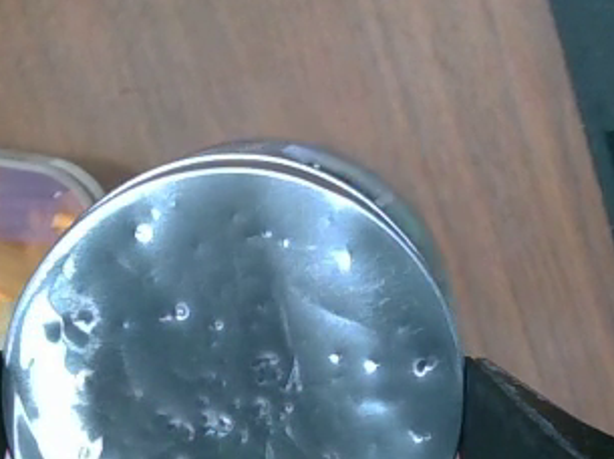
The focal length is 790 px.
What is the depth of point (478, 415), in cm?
12.9
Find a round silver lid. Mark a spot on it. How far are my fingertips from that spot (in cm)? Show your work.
Where the fingertips would meet: pixel (233, 374), depth: about 14.8 cm
Round silver lid: pixel (234, 353), depth: about 12.8 cm
Forward = object depth - fingertip depth = 12.8 - 14.8 = -2.0 cm
Right of the fingertips: about 0.1 cm
Down from the fingertips: about -0.7 cm
Distance = sqrt(forward^2 + right^2 + down^2) = sqrt((-2.0)^2 + 0.1^2 + (-0.7)^2) = 2.1 cm
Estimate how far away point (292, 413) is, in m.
0.128
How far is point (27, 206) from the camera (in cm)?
25.3
